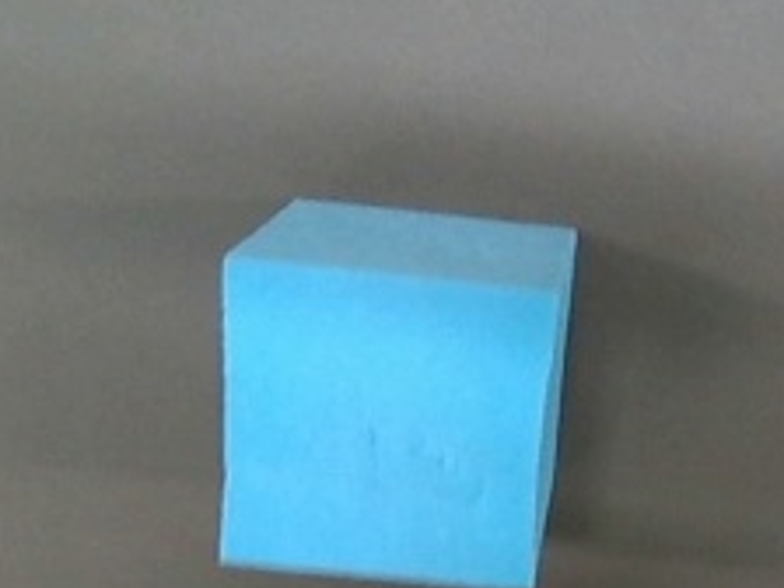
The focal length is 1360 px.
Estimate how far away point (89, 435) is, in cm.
29.9
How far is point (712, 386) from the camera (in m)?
0.294
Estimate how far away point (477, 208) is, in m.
0.279
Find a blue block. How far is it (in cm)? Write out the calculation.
Pixel: (397, 411)
Endpoints: (222, 380), (560, 412)
Span in pixels = sqrt((560 - 222)^2 + (412 - 380)^2) = 340 px
Actual span ≈ 5.3 cm
Distance from the camera = focal length * actual span / span in pixels = 1360 * 5.3 / 340 = 21.2 cm
